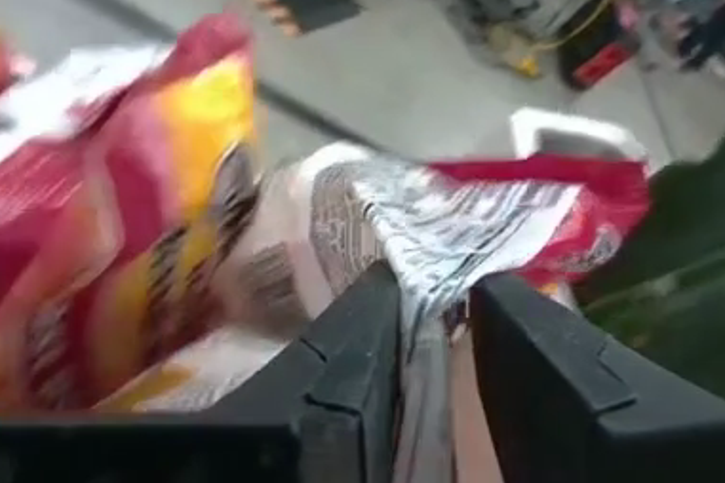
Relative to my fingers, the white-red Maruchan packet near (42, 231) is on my left.
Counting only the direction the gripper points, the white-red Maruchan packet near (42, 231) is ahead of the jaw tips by 1.4 cm.
